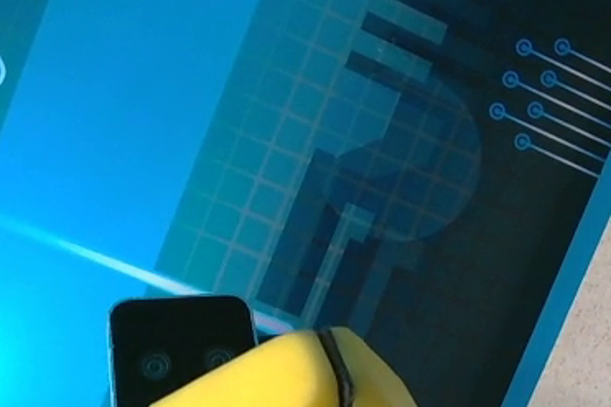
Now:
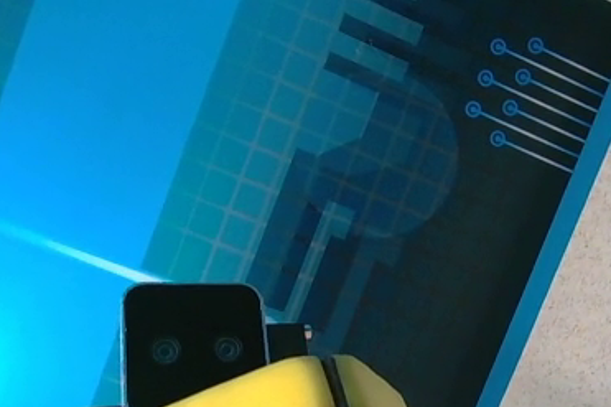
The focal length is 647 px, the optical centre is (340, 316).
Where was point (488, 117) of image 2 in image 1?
[512, 120]
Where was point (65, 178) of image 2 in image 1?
[78, 176]
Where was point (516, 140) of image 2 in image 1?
[541, 144]
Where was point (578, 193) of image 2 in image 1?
[606, 198]
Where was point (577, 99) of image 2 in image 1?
[604, 102]
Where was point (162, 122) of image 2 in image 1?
[178, 120]
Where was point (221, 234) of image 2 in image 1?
[237, 236]
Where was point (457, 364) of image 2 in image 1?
[477, 373]
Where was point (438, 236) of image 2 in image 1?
[460, 241]
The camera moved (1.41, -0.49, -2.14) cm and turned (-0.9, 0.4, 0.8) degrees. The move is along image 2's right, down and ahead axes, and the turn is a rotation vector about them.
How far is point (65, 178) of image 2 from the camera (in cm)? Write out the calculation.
Match in image 1: (78, 176)
Lens distortion: small
Corrected for the turn = (78, 176) rotated by (0.9, -0.4, -0.8) degrees = (70, 169)
Parallax in y = 169 - 178 = -9 px, too small to triangulate
Depth by eye ≈ 68.0 cm
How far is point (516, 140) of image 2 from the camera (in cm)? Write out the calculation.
Match in image 1: (541, 144)
Lens distortion: small
Corrected for the turn = (541, 144) rotated by (0.9, -0.4, -0.8) degrees = (534, 131)
Parallax in x = 534 - 516 = 18 px
Pixels from centre = 534 - 340 = 194 px
Depth = (focal length * move right - pixels from centre * move ahead) / parallax = (647 * 1.41 - 194 * (-2.14)) / 18 = (912.27 - (-415.16)) / 18 = 1327.43 / 18 = 73.7 cm
